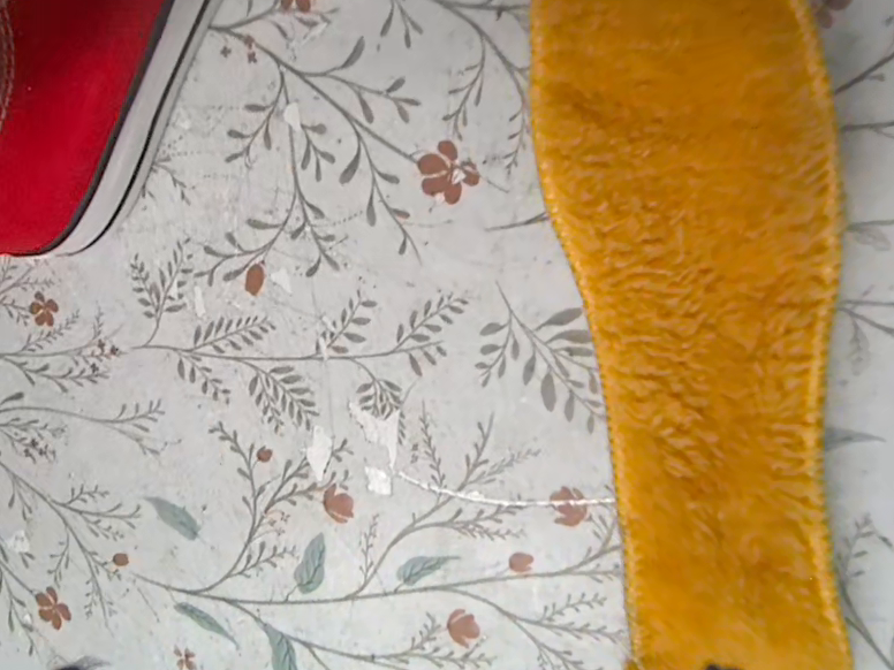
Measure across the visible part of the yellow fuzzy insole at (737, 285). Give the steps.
Actual size ≈ 6.3 cm
Opposite edges: (587, 311), (837, 268)
Apparent size = √((837 - 587)² + (311 - 268)²) = 254 px
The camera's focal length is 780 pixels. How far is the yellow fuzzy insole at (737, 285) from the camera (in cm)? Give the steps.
Distance from the camera = focal length · actual size / apparent size = 780 · 6.3 / 254 = 19.3 cm
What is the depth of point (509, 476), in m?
0.249
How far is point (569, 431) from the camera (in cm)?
24.0
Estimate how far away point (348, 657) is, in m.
0.281
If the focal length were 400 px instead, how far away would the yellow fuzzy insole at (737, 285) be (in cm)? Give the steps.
Distance from the camera = focal length · actual size / apparent size = 400 · 6.3 / 254 = 9.9 cm
